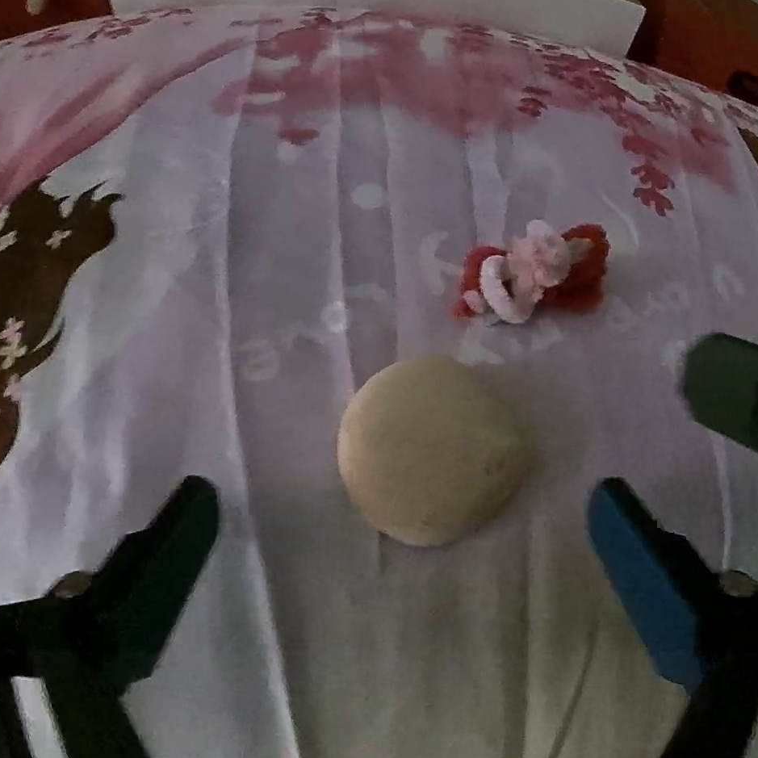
1. Can I get the width of the beige ball?
4.6 cm
